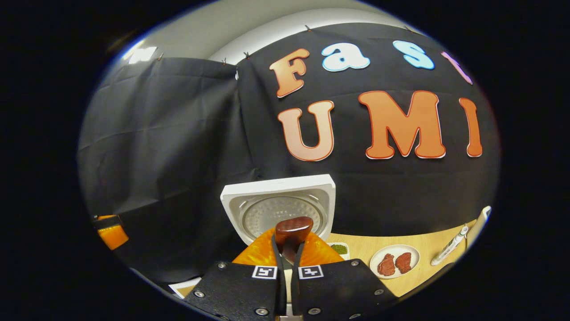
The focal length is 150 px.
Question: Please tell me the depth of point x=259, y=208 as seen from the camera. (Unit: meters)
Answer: About 0.263 m

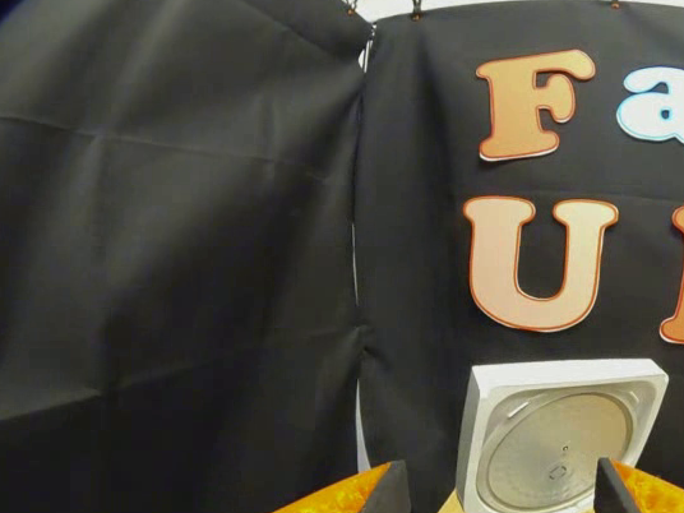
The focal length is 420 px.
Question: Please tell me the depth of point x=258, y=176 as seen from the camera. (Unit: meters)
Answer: About 0.787 m

